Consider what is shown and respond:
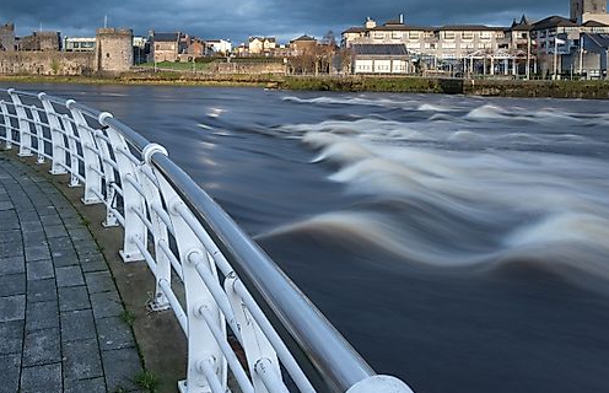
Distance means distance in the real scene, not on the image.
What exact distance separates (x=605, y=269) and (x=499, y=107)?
35.8 m

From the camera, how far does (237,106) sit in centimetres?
4428

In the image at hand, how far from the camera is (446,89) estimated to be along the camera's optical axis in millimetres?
66044

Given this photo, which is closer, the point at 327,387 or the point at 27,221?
the point at 327,387

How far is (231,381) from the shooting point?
3.04 meters

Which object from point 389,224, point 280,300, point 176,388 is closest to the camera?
point 280,300

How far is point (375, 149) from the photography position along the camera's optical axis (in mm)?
18341

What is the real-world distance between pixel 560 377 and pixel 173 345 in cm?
350

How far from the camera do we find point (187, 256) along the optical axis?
259 cm

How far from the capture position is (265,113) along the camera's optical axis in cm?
3740

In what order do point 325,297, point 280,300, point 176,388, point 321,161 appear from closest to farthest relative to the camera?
1. point 280,300
2. point 176,388
3. point 325,297
4. point 321,161

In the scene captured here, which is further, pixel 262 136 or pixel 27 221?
pixel 262 136

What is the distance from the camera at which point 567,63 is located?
264ft

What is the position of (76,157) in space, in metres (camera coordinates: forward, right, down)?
(6.97, -2.70, -0.46)

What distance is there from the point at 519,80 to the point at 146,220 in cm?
6739

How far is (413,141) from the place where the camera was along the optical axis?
21904 millimetres

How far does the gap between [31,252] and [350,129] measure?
72.3 ft

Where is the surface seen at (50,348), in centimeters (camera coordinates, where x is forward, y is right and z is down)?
(313, -133, 80)

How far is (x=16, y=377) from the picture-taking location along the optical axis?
284 centimetres

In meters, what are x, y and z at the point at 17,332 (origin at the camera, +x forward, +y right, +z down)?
(3.28, -1.59, 0.75)

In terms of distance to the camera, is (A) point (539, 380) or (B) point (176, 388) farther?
(A) point (539, 380)

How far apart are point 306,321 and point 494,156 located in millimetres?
17923

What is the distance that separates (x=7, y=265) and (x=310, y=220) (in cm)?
625
